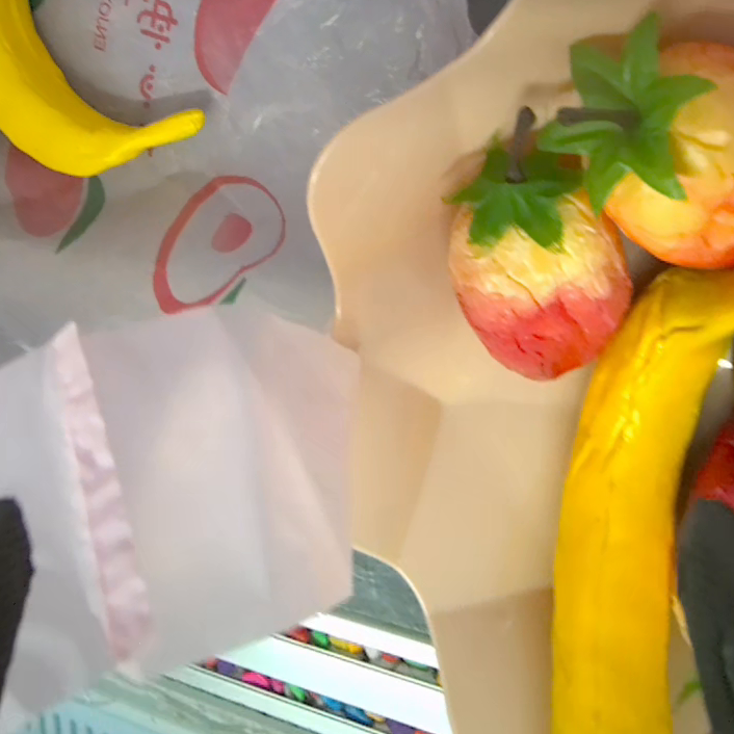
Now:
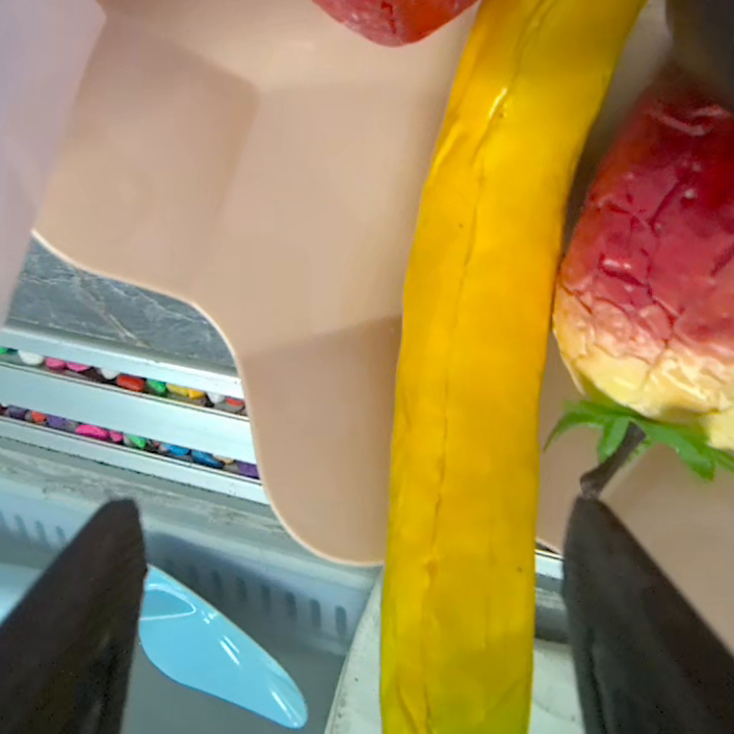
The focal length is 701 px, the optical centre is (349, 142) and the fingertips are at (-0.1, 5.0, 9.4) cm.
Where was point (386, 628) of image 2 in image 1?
out of view
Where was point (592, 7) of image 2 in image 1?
[680, 374]
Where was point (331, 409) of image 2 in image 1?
[501, 671]
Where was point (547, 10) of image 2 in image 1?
[650, 371]
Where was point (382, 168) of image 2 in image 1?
[531, 466]
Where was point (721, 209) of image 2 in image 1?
out of view
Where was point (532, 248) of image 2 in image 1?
[653, 541]
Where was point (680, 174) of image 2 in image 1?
out of view
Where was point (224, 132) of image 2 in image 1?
[413, 428]
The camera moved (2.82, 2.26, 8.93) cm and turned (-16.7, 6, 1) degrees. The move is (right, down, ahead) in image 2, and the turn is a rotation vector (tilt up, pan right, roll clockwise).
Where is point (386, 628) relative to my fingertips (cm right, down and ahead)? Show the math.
Same point in image 1: out of view, so can't triangulate
Depth by eye ≈ 14.2 cm
Right of the camera ≈ 0.7 cm
Down from the camera ≈ 9.3 cm
From the fingertips = (right, down, depth) - fingertips = (0.7, 9.3, 14.2) - (-0.1, 5.0, 9.4) = (0.8, 4.3, 4.8) cm
If I closed now, would that point be between the fingertips? no
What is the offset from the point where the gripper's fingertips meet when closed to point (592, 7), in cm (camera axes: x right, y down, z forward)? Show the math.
Same point in image 1: (680, 374)
Lens distortion: small, but non-square pixels can throw off triangulation
Depth by eye ≈ 13.2 cm
Right of the camera = (x - centre x) * depth / focal length = (592 - 349) * 13.2 / 701 = 4.6 cm
Down from the camera = (y - centre y) * depth / focal length = (7 - 142) * 13.2 / 701 = -2.5 cm
From the fingertips = (right, down, depth) - fingertips = (4.6, -2.5, 13.2) - (-0.1, 5.0, 9.4) = (4.7, -7.5, 3.8) cm
If I closed now, would that point be between the fingertips? no
